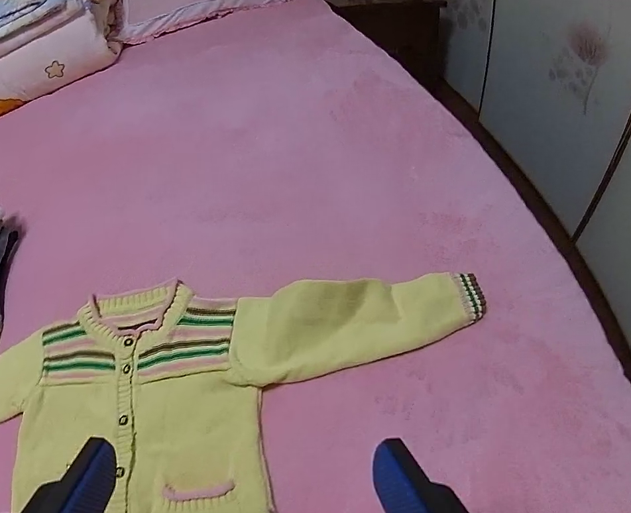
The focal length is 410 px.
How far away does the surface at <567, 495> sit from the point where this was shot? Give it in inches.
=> 11.7 inches
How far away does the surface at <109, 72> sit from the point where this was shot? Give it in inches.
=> 40.0 inches
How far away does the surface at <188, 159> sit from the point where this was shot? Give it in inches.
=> 26.2 inches
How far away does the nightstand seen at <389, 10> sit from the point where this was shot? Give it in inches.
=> 53.5 inches
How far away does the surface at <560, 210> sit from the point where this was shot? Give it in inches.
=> 48.3 inches
